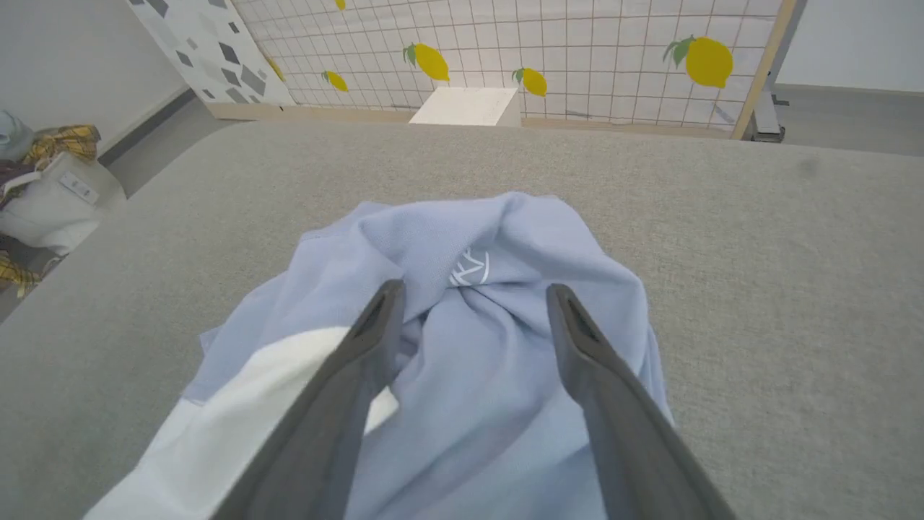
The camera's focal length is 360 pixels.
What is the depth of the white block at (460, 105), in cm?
88.9
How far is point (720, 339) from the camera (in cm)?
18.7
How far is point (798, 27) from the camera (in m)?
0.683
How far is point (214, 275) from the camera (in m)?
0.307
